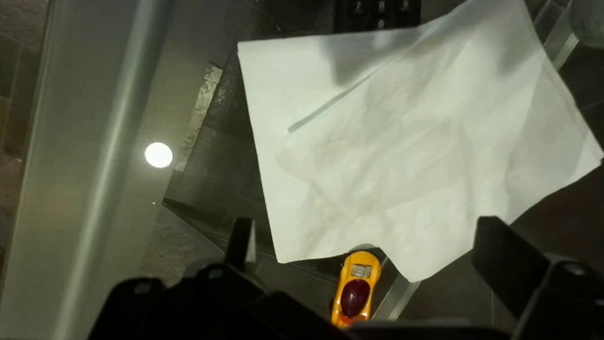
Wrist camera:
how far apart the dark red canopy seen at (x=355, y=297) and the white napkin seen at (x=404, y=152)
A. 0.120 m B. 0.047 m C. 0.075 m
A.
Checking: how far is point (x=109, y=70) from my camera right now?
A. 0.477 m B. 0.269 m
B.
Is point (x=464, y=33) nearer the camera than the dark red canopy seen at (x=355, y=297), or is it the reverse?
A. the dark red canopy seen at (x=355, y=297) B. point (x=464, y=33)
B.
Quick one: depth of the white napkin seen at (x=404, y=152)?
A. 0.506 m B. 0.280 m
B.
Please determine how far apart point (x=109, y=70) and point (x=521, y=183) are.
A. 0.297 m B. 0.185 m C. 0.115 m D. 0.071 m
A.
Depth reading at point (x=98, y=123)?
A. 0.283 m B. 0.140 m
A.
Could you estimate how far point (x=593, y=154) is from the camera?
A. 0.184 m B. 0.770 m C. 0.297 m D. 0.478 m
C.
